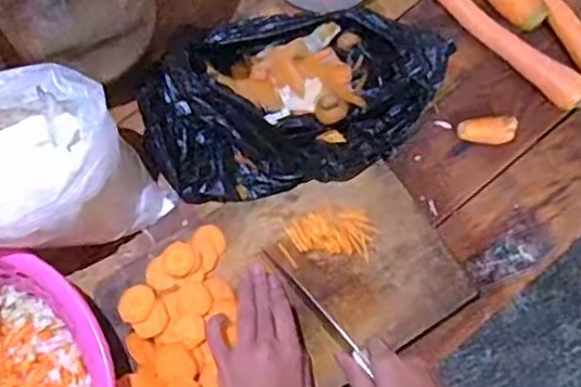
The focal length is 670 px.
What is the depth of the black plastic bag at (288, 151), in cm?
58.7
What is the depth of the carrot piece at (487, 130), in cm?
60.3
